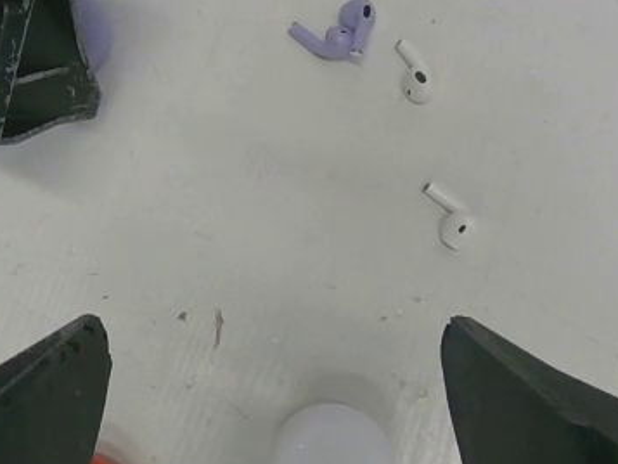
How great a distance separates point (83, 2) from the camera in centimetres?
32.1

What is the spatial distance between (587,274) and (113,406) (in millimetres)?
209

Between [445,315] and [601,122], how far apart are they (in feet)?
0.375

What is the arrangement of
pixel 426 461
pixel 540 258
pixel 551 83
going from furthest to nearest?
1. pixel 551 83
2. pixel 540 258
3. pixel 426 461

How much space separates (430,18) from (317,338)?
15.9cm

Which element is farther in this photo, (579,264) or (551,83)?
(551,83)

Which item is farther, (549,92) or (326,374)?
(549,92)

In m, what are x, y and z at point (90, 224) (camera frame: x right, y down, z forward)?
(-0.098, -0.003, 0.299)

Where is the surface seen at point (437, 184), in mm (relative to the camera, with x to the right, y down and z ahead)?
(56, -21, 300)

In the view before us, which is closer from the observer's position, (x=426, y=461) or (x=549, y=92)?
(x=426, y=461)

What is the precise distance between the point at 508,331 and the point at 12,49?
217 mm

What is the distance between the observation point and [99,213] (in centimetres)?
30.0

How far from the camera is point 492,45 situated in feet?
1.043

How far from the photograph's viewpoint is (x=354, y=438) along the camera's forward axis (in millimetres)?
258

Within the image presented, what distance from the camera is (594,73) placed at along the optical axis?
0.314 meters

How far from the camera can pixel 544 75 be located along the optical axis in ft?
1.030

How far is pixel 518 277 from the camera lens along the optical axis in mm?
291

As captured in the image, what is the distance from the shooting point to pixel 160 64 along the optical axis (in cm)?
31.8

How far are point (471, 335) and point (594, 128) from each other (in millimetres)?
211

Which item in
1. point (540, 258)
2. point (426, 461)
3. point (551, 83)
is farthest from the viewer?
point (551, 83)

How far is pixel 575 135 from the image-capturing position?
0.306 meters

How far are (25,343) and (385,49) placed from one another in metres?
0.210

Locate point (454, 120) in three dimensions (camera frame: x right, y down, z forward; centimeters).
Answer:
(6.6, -5.0, 30.9)
